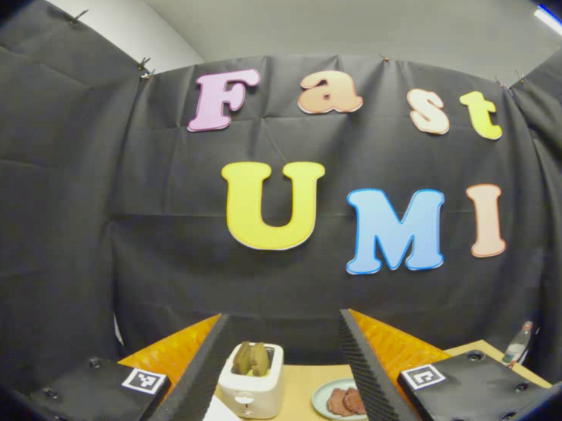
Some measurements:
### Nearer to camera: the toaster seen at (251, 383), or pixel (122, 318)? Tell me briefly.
The toaster seen at (251, 383) is closer.

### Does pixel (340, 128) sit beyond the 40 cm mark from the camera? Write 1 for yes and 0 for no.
1

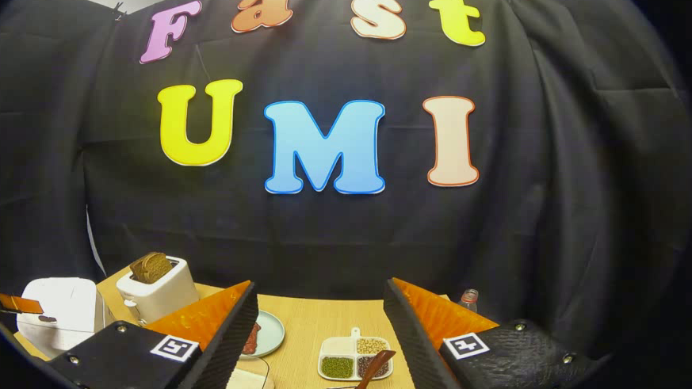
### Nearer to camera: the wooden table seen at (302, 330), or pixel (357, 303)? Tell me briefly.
The wooden table seen at (302, 330) is closer.

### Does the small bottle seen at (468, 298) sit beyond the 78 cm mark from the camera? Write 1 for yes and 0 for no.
0

